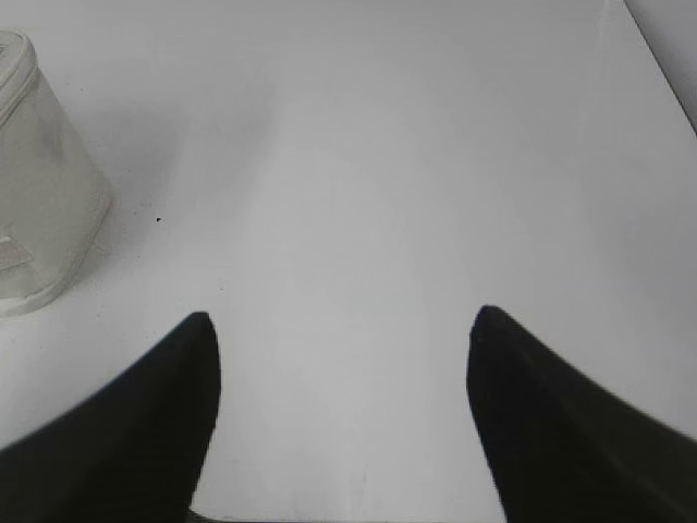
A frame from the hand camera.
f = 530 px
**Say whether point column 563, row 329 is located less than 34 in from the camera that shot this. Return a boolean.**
true

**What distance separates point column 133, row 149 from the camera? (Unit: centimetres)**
46.2 cm

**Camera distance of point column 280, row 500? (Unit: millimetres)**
302 mm

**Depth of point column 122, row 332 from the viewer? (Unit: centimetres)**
36.4 cm

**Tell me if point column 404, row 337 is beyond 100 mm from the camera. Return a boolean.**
true

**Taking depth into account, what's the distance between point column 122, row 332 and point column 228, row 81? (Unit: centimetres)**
26.2 cm

